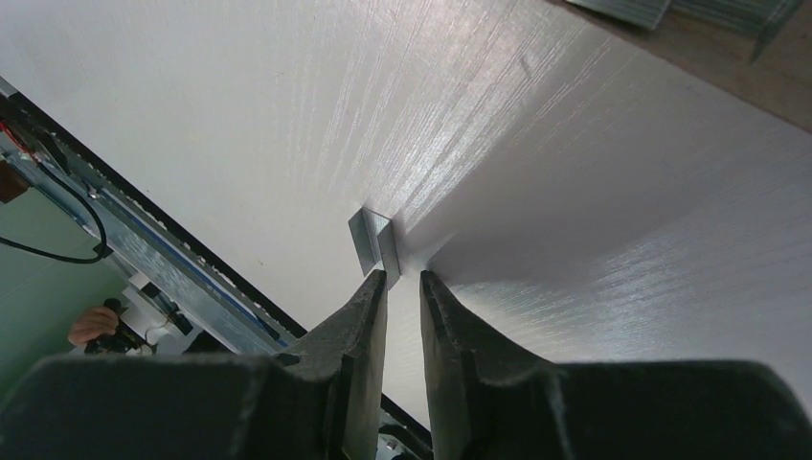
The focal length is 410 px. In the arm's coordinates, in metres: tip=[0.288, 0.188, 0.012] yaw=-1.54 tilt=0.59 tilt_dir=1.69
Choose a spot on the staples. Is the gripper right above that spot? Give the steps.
Staples: at (373, 240)
Where the gripper would land: (412, 267)
Gap right in the picture ~ -0.017 m
Gap up in the picture ~ 0.007 m
Picture right, in the arm's axes = (cos(yaw), sin(yaw)) = (cos(-1.54), sin(-1.54)) = (0.031, -1.000)
Picture up, in the arm's axes = (-sin(yaw), cos(yaw)) = (1.000, 0.031)
Move = gap right * picture right + gap up * picture up = -0.017 * (0.031, -1.000) + 0.007 * (1.000, 0.031) = (0.006, 0.017) m
Target = tip + move = (0.288, 0.188) + (0.006, 0.017) = (0.294, 0.205) m
Distance to move = sqrt(0.006**2 + 0.017**2) = 0.018 m
Lined up (within 0.02 m)? 0.018 < 0.02, so yes
